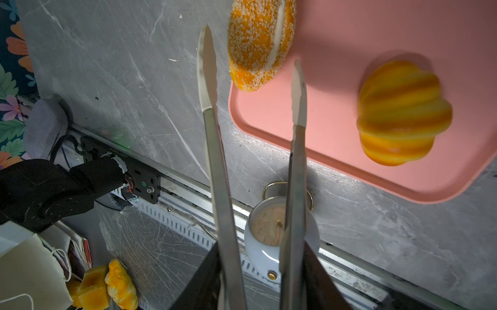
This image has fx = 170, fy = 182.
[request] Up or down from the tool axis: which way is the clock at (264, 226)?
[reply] down
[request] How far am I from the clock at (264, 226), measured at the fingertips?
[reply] about 10.9 cm
